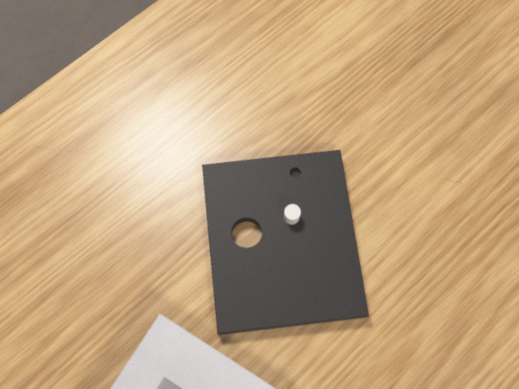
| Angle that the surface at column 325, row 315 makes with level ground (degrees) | 1 |
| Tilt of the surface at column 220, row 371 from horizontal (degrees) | 0 |
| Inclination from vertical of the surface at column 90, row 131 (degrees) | 90 |
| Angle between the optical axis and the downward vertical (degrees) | 18 |
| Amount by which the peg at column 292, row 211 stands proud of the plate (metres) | 0.01 |
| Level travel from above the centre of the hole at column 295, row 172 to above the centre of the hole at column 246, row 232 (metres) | 0.04 |
